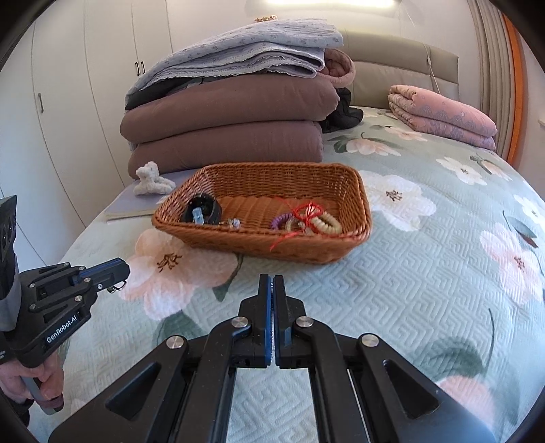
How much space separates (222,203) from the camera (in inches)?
14.44

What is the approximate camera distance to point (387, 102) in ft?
3.601

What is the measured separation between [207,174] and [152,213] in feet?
0.486

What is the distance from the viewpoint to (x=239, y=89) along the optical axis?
418mm

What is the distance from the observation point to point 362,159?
0.492 metres

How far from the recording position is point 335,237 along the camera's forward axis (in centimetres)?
20.0

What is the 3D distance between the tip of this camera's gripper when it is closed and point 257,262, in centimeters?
14.0

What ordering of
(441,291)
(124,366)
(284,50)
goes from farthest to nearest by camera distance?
(284,50) → (441,291) → (124,366)

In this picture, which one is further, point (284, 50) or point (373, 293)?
point (284, 50)

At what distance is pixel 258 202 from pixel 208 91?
0.335m

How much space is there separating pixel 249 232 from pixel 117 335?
224 mm

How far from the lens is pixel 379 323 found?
0.180m

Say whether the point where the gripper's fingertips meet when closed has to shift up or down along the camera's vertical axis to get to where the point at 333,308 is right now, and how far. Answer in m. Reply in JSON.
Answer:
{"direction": "down", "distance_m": 0.050}

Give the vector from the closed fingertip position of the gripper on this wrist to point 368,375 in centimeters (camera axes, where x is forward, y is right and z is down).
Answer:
(-7.8, 3.1, 1.3)

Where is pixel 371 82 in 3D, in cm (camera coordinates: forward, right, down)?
(104.9, 67.7, -97.8)

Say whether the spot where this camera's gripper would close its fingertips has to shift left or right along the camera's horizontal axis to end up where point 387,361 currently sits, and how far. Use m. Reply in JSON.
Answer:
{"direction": "right", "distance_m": 0.039}

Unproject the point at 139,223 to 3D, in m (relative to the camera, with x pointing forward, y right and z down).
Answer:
(0.378, -0.278, -0.007)

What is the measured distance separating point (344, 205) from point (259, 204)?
0.448 feet

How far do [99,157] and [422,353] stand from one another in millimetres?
1562

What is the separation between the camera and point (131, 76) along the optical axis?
97.2 cm

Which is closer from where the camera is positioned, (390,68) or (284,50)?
(284,50)

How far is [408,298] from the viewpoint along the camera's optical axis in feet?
0.637

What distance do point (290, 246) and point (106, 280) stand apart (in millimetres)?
187

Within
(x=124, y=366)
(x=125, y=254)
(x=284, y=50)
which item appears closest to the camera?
(x=124, y=366)

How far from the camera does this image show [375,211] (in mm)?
322

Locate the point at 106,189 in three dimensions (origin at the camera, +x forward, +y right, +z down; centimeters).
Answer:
(102.0, -106.0, -23.7)

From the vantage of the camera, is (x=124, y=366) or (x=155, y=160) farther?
(x=155, y=160)
